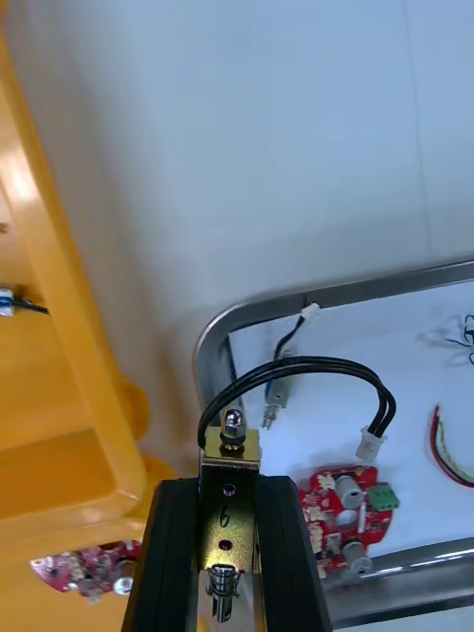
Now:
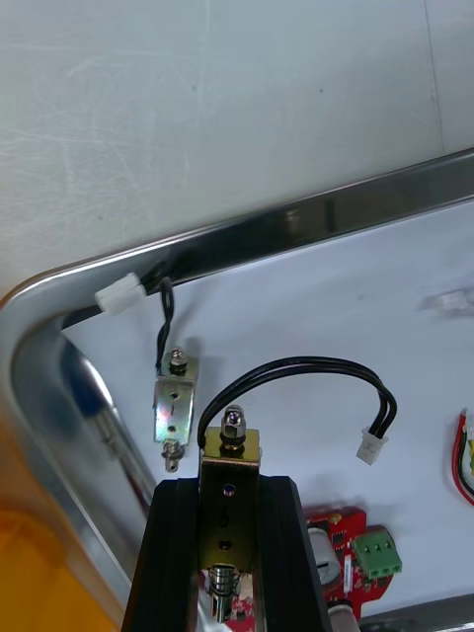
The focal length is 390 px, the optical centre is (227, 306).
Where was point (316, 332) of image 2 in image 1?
[360, 348]
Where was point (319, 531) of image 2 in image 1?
[349, 477]
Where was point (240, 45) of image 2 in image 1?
[342, 204]
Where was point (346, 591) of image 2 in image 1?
[359, 531]
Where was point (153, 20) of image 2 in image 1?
[304, 189]
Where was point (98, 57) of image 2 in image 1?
[275, 201]
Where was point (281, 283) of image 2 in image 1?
[345, 319]
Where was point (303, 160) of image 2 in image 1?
[364, 258]
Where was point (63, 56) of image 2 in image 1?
[259, 199]
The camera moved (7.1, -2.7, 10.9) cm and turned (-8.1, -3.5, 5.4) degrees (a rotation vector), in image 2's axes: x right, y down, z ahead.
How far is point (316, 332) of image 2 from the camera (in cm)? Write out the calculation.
Same point in image 1: (360, 348)
Lens distortion: small
With the camera's turn undone = (360, 348) rotated by (8.1, 3.5, -5.4) degrees = (388, 279)
Shift in x = 388 - 316 = 72 px
Pixels from centre = 388 - 227 = 161 px
Depth = (focal length * move right - pixels from centre * move ahead) / shift = (390 * 7.1 - 161 * 10.9) / 72 = (2769 - 1754.9) / 72 = 1014.1 / 72 = 14.1 cm
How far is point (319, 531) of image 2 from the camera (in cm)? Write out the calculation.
Same point in image 1: (349, 477)
Lens distortion: small
With the camera's turn undone = (349, 477) rotated by (8.1, 3.5, -5.4) degrees = (382, 405)
Shift in y = 405 - 531 = -126 px
Pixels from centre = 405 - 306 = 99 px
Depth = (focal length * move down - pixels from centre * move ahead) / shift = (390 * (-2.7) - 99 * 10.9) / (-126) = (-1053 - 1079.1) / (-126) = -2132.1 / (-126) = 16.9 cm
